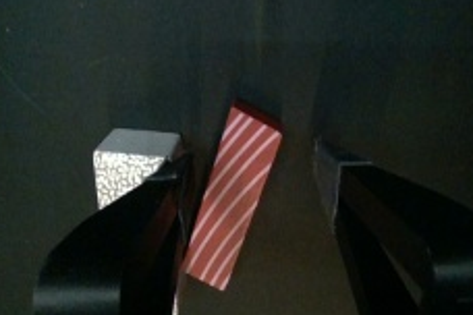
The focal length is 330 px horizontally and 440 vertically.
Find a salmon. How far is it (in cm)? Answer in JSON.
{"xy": [233, 195], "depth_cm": 14.1}
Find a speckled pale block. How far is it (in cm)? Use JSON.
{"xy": [135, 170], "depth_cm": 13.5}
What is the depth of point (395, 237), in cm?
8.5
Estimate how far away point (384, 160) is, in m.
0.146
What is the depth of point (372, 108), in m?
0.141
